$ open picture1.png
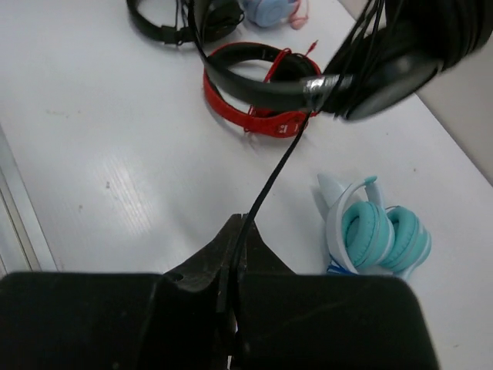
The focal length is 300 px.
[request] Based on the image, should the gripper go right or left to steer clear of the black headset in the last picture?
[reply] left
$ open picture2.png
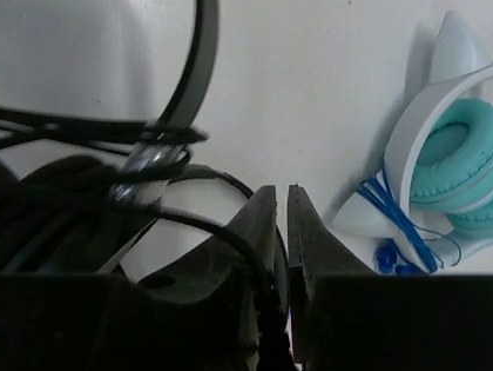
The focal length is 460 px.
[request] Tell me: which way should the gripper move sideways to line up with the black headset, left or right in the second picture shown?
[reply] left
